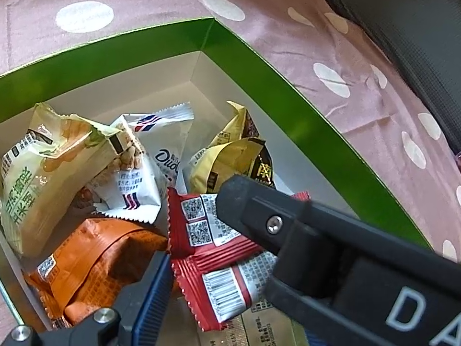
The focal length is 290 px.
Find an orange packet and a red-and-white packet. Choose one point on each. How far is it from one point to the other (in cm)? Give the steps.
Orange packet: at (106, 256), depth ≈ 10.9 cm
Red-and-white packet: at (223, 271), depth ≈ 11.3 cm
Difference across the image ≈ 4.8 cm
Depth difference = 11.3 - 10.9 = 0.4 cm
Straight-line distance = sqrt(difference across the image^2 + depth difference^2) = sqrt(4.8^2 + 0.4^2) = 4.8 cm
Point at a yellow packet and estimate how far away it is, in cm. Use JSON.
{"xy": [236, 150], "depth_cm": 16.5}
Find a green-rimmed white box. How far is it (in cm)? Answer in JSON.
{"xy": [148, 70], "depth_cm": 20.4}
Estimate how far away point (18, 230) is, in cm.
12.0
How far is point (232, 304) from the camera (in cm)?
10.5
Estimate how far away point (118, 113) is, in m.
0.209
